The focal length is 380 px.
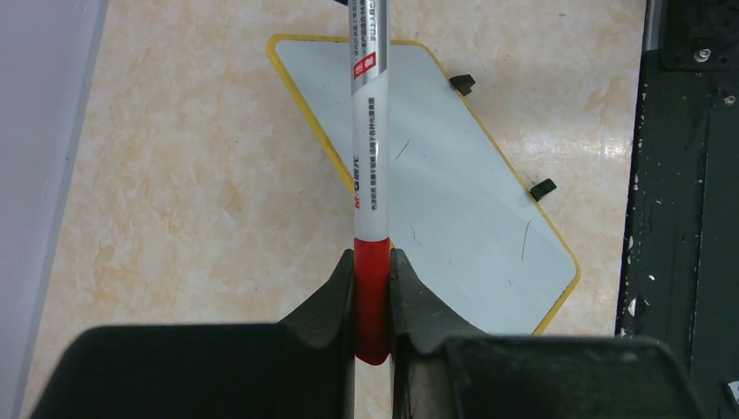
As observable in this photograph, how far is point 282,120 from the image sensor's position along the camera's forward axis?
0.473 m

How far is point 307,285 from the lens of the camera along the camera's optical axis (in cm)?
44.5

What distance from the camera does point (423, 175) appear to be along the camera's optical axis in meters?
0.304

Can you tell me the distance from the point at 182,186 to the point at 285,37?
28.6 centimetres

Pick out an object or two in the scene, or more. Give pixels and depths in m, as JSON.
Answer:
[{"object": "white marker", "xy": [369, 131], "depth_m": 0.101}]

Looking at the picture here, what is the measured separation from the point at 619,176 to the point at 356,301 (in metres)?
0.393

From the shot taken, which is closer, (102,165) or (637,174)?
(637,174)

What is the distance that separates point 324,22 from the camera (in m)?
0.477

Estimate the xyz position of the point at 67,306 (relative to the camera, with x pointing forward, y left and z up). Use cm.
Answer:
(50.0, 41.4, -13.1)

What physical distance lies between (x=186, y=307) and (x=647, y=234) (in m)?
0.535

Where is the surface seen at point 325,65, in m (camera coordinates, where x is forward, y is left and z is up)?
(0.304, 0.040, 0.117)

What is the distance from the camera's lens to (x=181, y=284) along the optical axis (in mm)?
473

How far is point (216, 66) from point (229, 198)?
0.590 feet

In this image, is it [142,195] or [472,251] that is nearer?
[472,251]

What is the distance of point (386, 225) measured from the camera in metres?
0.110

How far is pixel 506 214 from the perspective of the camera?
34.4 centimetres

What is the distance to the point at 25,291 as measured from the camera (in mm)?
508

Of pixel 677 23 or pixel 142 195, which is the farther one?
pixel 142 195
